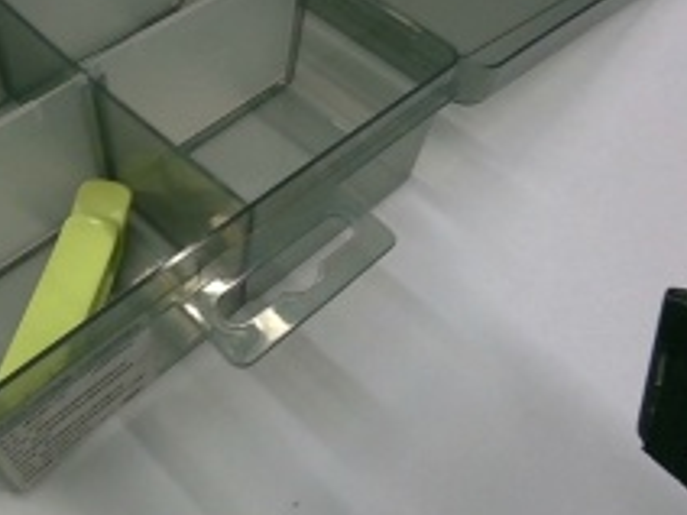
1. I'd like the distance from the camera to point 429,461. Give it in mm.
152 mm
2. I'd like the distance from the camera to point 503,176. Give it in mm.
200 mm
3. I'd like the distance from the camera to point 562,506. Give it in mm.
151 mm
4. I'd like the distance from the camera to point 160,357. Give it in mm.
143 mm
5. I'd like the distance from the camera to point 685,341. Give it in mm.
88 mm
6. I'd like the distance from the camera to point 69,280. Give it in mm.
147 mm
